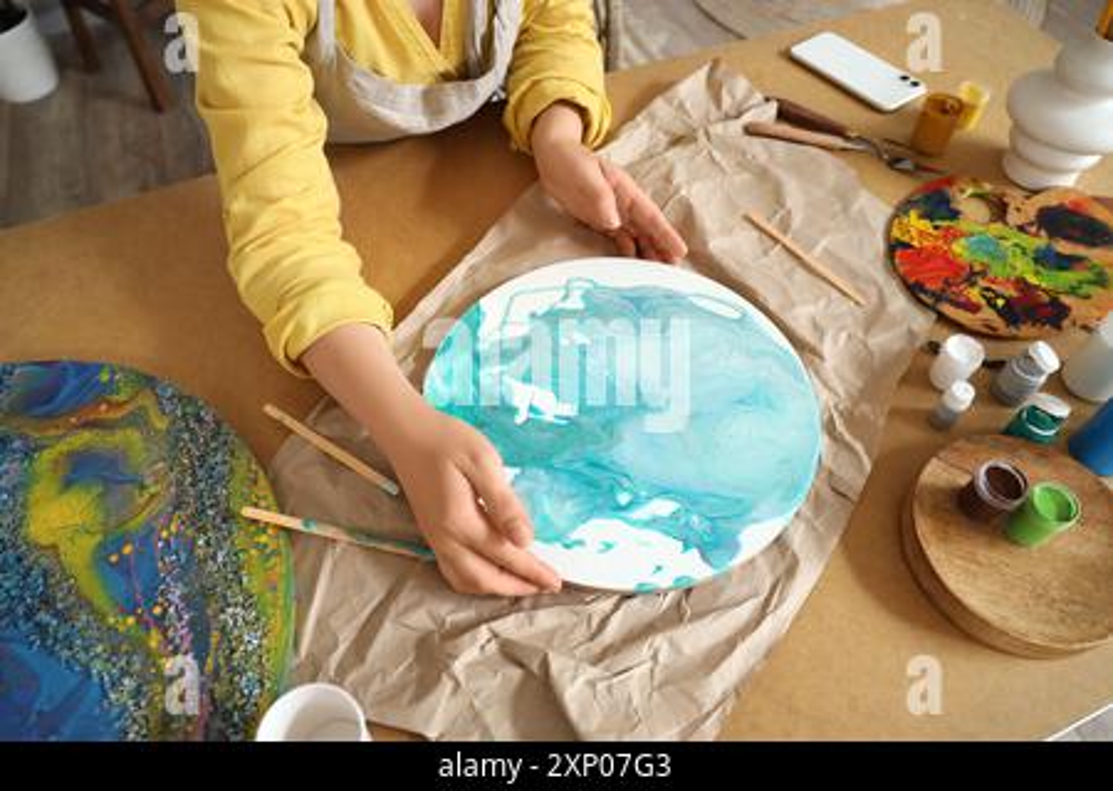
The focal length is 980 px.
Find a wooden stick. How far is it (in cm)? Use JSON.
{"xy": [340, 535], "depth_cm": 67.9}
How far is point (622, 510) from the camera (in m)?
0.690
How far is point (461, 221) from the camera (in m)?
0.877
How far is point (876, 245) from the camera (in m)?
0.853
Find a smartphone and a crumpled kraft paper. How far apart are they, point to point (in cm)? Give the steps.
Smartphone: pixel (859, 72), depth: about 98.8 cm
Crumpled kraft paper: pixel (579, 629), depth: about 65.2 cm
Difference in the image plane: about 55.9 cm
Depth difference = 98.8 - 65.2 = 33.6 cm
Distance = sqrt(difference in the image plane^2 + depth difference^2) = sqrt(55.9^2 + 33.6^2) = 65.2 cm
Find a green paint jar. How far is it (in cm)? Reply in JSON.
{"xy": [1042, 515], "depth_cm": 64.8}
